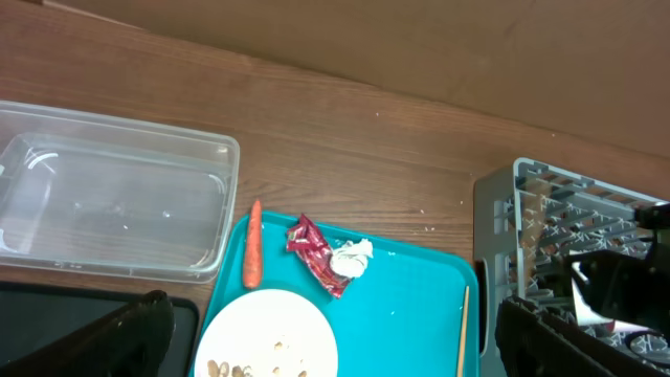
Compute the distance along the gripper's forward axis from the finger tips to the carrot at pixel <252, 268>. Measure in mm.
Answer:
311
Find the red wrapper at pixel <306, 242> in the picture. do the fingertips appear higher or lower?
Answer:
lower
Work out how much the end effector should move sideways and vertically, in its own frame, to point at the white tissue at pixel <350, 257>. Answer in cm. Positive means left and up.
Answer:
-2.1, -24.7
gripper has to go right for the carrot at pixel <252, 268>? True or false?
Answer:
false
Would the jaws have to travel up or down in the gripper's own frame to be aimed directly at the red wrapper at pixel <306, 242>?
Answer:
down
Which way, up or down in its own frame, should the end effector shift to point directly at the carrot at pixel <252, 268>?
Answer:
down
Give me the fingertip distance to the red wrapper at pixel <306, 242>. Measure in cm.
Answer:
41.8
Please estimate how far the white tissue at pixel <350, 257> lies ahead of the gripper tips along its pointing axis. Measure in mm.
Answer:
349
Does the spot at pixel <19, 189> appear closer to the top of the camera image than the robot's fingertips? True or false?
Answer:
true
